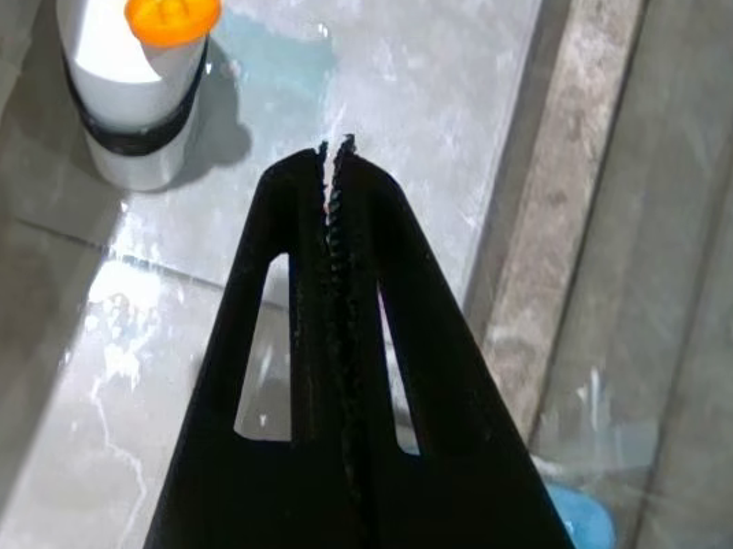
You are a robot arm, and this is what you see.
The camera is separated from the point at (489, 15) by 59.0 cm.
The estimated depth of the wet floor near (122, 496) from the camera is 51.3 cm.
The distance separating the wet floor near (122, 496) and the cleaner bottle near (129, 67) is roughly 30.0 cm.
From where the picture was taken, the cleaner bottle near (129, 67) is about 30.4 cm away.
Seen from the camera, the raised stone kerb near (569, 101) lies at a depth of 54.6 cm.
